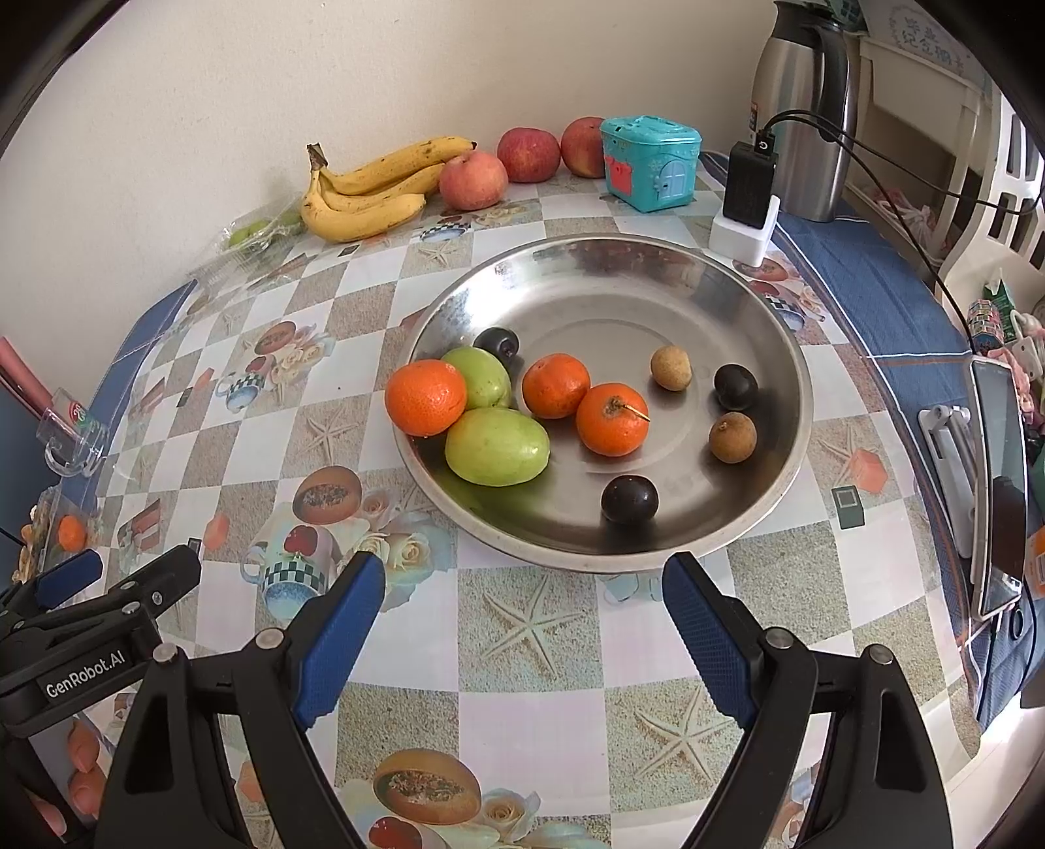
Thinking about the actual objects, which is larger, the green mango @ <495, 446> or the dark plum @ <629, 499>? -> green mango
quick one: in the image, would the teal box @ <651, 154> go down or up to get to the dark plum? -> down
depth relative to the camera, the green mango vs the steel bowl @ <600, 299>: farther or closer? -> closer
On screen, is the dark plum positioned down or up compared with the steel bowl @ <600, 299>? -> down
